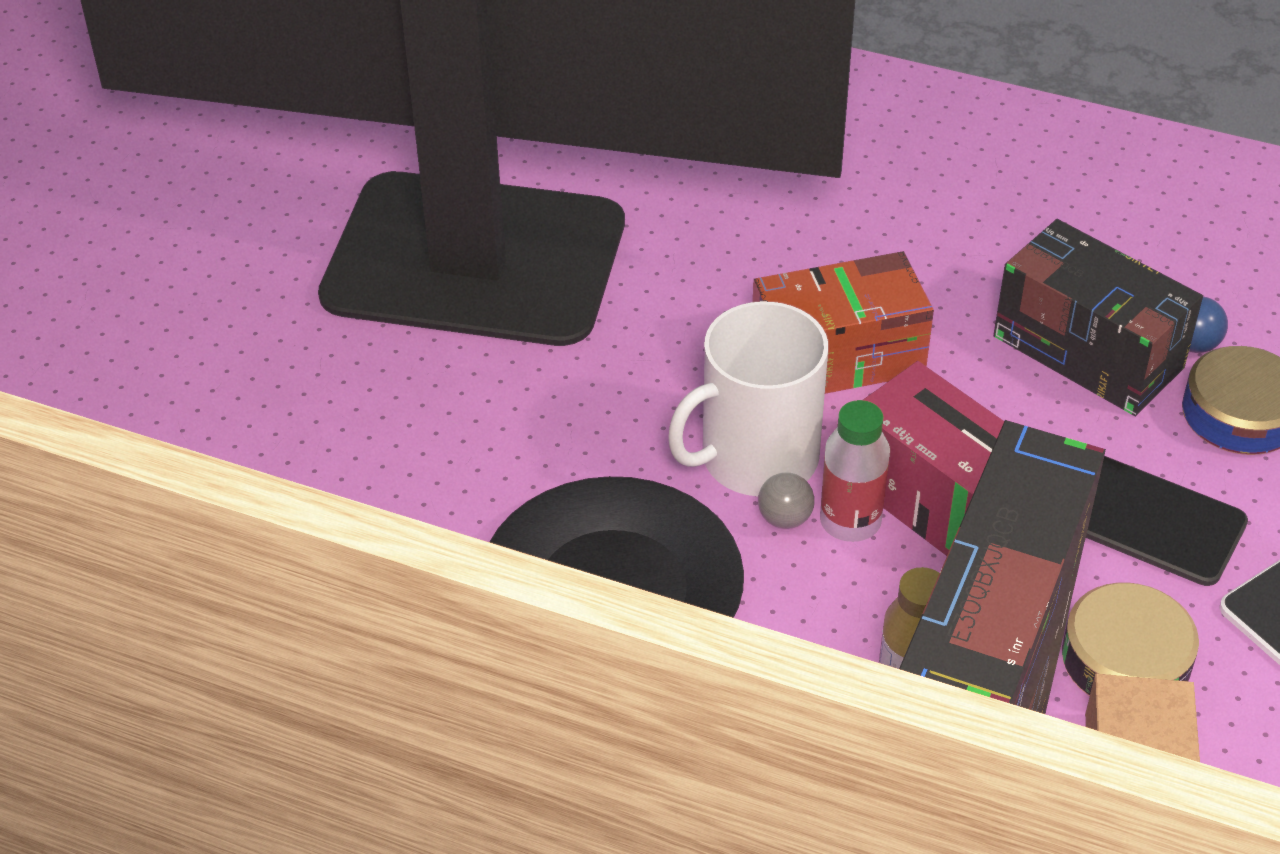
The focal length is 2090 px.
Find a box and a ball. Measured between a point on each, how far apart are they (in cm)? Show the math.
Box: pixel (860, 315), depth ≈ 152.1 cm
Ball: pixel (786, 500), depth ≈ 144.5 cm
Difference across the image ≈ 14.5 cm
Depth difference = 152.1 - 144.5 = 7.6 cm
Total distance = sqrt(difference across the image^2 + depth difference^2) = sqrt(14.5^2 + 7.6^2) = 16.4 cm
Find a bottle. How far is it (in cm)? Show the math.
Pixel: (855, 473)
Edges: (824, 468), (886, 473)
Apparent size = sqrt((886 - 824)^2 + (473 - 468)^2) = 62 px
Actual size ≈ 4.2 cm
Depth = focal length * actual size / apparent size = 2090 * 4.2 / 62 = 141.6 cm
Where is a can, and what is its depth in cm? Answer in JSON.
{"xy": [1235, 399], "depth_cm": 150.7}
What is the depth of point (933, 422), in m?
1.44
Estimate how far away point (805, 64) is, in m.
1.46
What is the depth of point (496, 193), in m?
1.59
